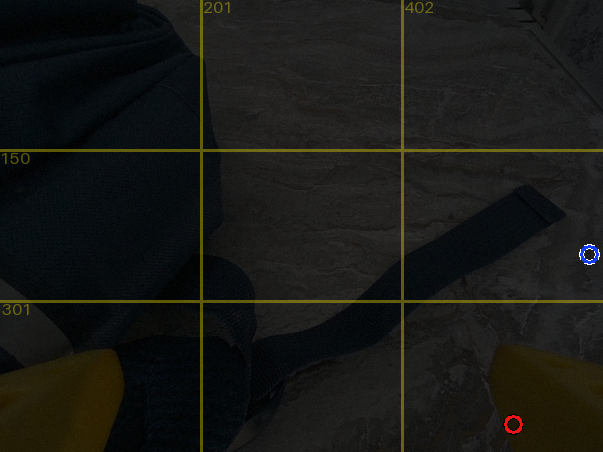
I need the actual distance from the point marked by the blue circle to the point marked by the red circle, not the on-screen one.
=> 13.6 centimetres.
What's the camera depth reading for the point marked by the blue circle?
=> 18.0 centimetres.
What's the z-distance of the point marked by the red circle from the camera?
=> 8.6 centimetres.
